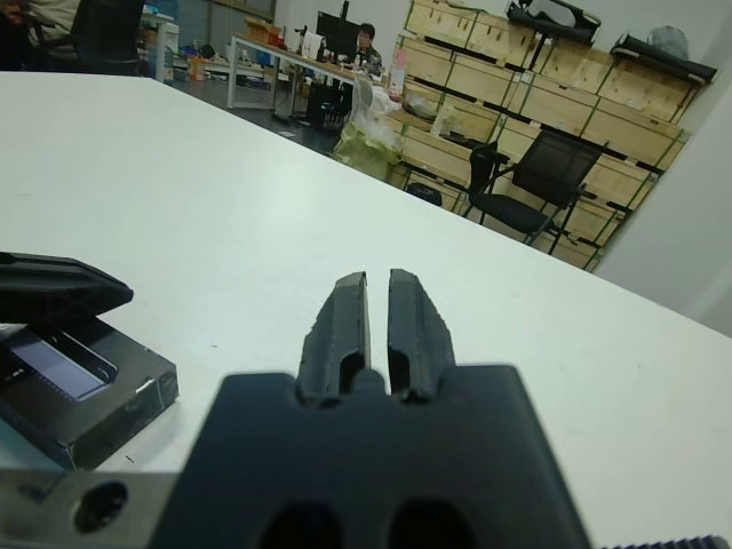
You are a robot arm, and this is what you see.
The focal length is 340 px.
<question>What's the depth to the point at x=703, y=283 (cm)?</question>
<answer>208.7 cm</answer>
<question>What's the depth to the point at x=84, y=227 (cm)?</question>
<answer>27.9 cm</answer>
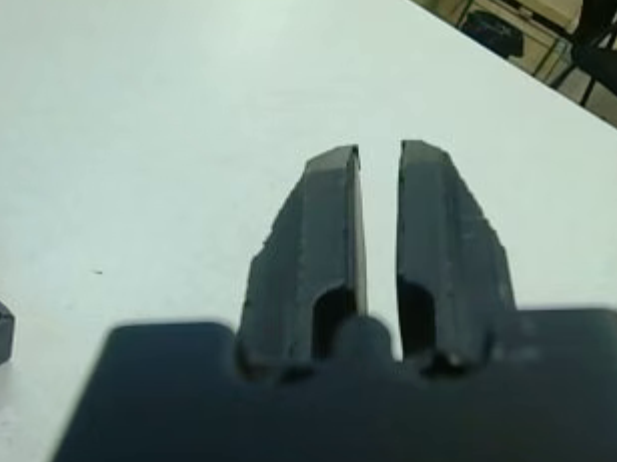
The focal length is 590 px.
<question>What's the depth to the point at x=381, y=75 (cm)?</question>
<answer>45.0 cm</answer>
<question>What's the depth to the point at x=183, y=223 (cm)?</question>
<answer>26.8 cm</answer>
